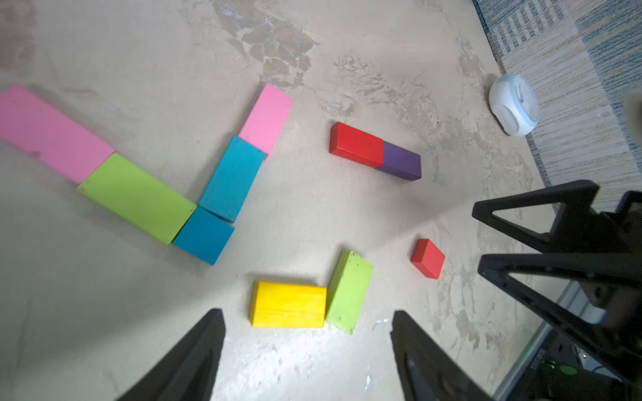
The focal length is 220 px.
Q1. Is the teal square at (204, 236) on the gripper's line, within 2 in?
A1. no

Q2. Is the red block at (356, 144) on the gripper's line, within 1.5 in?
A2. no

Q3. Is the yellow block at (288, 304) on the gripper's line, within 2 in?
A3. no

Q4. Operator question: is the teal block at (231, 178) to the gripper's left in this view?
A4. yes

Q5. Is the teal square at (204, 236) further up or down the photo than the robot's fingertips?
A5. up

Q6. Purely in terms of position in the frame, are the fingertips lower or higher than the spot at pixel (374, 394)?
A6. higher

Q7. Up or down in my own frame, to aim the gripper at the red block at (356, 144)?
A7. up

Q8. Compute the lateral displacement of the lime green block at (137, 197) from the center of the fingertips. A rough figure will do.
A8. left by 4 in

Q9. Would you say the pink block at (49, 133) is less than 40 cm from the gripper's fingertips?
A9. yes

